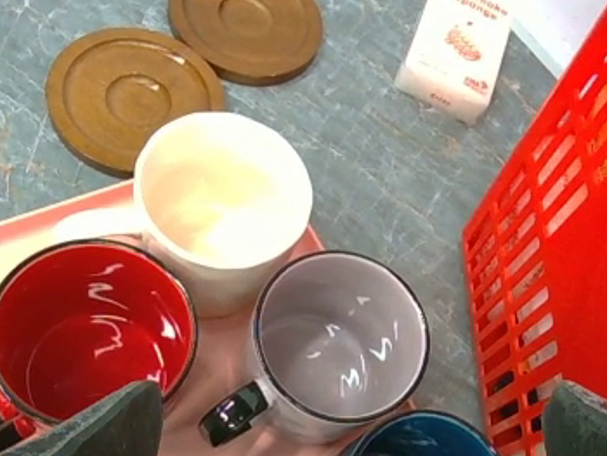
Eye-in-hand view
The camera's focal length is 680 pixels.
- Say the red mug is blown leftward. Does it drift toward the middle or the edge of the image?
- the edge
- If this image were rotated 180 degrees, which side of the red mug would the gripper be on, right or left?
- left
